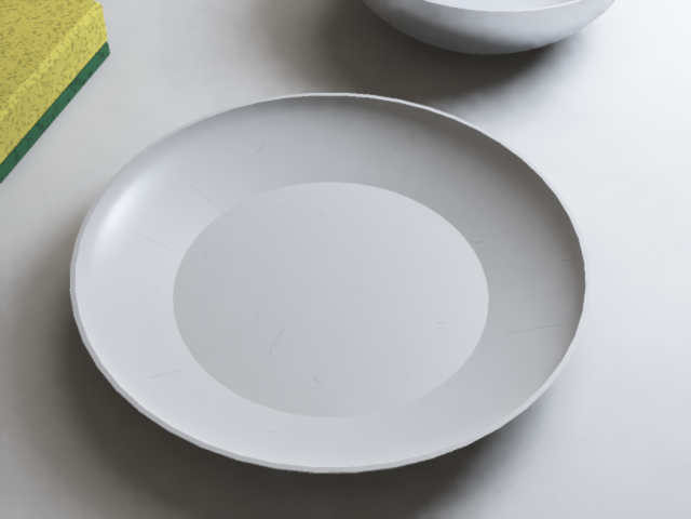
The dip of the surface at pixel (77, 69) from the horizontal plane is 84 deg.
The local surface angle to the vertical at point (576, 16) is 12 deg.
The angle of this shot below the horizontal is 46 deg.
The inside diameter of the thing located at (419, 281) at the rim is 15.3 cm.
